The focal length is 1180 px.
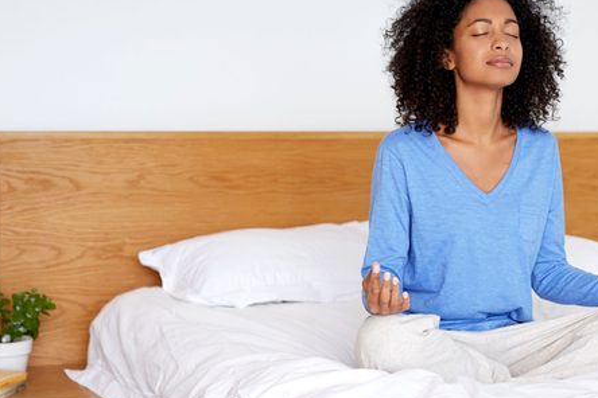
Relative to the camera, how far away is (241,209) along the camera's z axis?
123 inches

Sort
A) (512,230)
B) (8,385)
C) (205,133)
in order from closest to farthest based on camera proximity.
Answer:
(512,230)
(8,385)
(205,133)

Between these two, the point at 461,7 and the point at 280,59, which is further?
the point at 280,59

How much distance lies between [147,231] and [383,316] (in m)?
1.22

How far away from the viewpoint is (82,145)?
9.70ft

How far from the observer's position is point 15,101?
2.95 m

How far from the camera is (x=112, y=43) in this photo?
119 inches

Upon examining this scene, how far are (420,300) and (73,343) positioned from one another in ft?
3.78

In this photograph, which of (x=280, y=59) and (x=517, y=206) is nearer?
(x=517, y=206)

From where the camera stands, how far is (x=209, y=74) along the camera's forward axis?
10.3 feet

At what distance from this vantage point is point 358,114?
130 inches

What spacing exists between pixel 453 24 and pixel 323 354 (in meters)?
0.68

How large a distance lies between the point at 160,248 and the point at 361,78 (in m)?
0.78

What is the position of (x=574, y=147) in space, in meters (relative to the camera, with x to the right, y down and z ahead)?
(0.82, -0.15, 3.48)

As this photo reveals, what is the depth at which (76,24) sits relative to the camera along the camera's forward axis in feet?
9.84

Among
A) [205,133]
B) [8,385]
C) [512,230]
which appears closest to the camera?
[512,230]

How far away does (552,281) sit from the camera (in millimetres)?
2240

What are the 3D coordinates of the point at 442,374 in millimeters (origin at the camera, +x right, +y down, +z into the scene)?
(228, 280, 1879)

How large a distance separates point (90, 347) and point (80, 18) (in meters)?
0.83

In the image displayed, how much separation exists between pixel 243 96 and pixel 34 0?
0.60 m

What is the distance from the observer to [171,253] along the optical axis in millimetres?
2901

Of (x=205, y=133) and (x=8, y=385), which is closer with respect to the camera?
(x=8, y=385)

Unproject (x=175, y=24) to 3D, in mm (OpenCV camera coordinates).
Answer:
(-324, -459, 3099)
